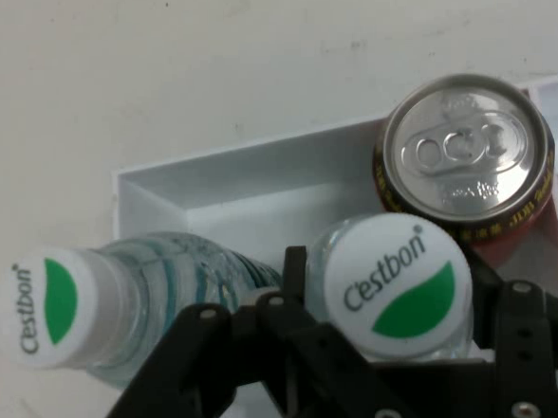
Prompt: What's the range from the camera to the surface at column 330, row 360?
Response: 4.2 inches

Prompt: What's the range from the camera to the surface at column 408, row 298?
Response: 6.0 inches

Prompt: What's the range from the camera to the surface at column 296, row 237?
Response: 13.3 inches

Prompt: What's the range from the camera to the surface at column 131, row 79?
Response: 15.9 inches

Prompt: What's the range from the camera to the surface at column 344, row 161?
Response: 12.0 inches

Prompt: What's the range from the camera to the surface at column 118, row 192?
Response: 11.6 inches

